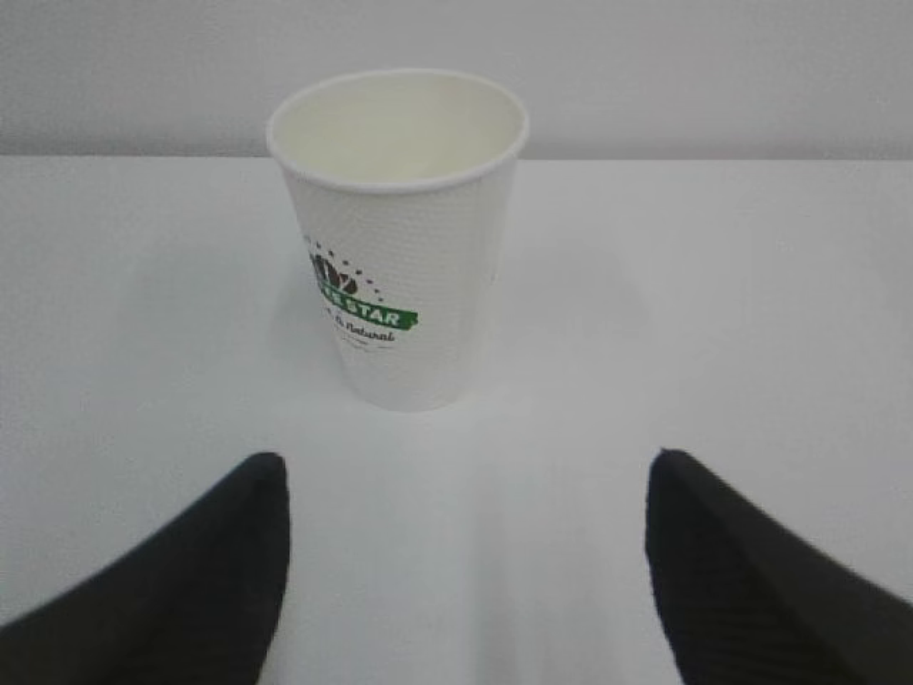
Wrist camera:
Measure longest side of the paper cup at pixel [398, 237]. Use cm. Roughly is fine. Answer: I'd put the paper cup at pixel [398, 237] at 11cm.
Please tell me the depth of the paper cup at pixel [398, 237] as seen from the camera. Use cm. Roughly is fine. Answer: About 22cm from the camera.
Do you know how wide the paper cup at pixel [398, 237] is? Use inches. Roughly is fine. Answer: The paper cup at pixel [398, 237]: about 3in.
